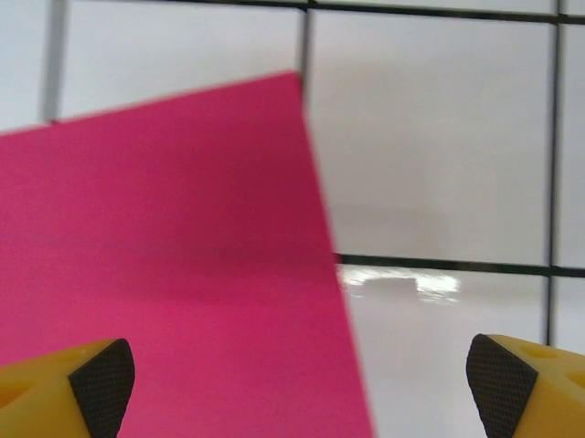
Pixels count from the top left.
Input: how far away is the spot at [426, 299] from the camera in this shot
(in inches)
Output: about 5.4 in
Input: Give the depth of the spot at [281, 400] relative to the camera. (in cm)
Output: about 13.7 cm
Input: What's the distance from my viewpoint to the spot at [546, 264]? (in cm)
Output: about 13.9 cm
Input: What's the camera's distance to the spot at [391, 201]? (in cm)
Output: about 14.0 cm
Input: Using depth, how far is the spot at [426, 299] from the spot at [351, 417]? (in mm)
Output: about 53 mm
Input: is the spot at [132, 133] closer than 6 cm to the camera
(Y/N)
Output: N
